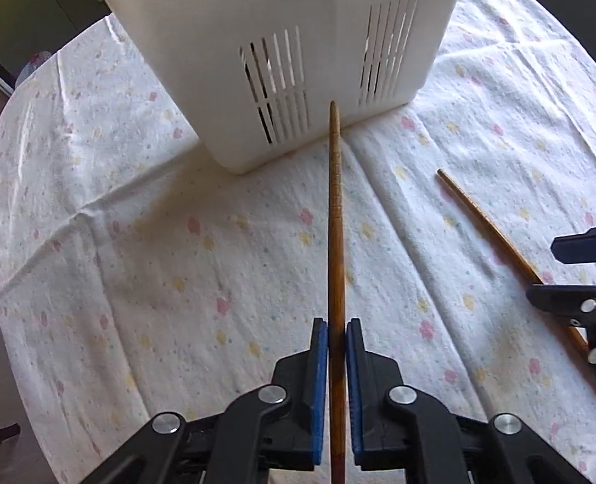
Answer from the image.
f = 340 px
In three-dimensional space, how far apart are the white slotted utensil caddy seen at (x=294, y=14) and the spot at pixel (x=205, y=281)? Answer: 14.2cm
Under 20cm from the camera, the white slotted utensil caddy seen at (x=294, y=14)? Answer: yes
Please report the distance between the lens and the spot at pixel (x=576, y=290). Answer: 11.4cm
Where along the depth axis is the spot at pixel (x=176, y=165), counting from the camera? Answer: 20.5cm
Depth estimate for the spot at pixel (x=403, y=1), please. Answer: 10.7cm
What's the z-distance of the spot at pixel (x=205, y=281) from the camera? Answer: 18.6cm
